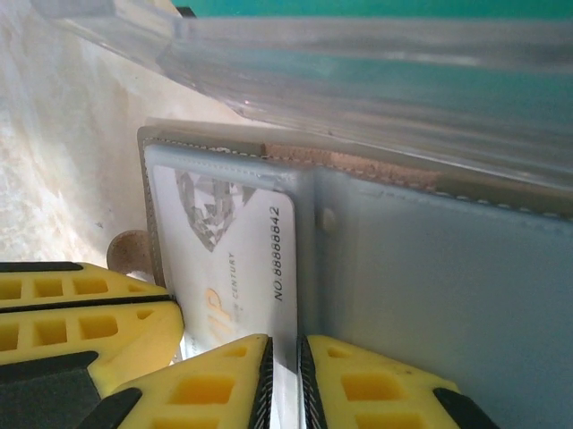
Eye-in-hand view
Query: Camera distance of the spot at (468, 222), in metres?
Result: 0.06
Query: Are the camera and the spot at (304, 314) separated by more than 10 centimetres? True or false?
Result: False
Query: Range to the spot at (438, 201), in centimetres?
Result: 6
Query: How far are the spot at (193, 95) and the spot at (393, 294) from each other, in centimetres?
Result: 8
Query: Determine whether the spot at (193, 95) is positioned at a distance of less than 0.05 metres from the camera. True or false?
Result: False
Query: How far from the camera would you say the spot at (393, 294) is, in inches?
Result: 3
